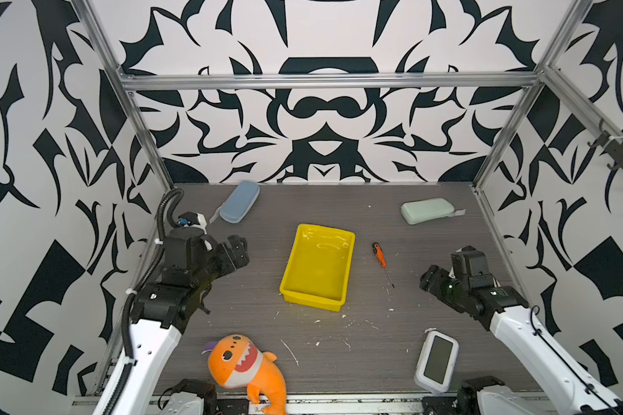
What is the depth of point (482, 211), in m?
1.191
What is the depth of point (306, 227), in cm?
104.2
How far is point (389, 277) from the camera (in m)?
0.985
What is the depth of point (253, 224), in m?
1.140
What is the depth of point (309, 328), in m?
0.890
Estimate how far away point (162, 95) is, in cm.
100.6
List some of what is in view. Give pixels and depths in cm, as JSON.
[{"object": "white tablet device", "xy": [438, 354], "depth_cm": 80.3}]
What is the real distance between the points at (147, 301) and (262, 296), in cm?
47.3
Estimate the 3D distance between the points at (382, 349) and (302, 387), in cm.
22.7
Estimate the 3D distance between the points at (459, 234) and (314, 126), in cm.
61.7
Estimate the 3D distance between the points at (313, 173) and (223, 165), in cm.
33.7
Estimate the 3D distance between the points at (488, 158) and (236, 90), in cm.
90.2
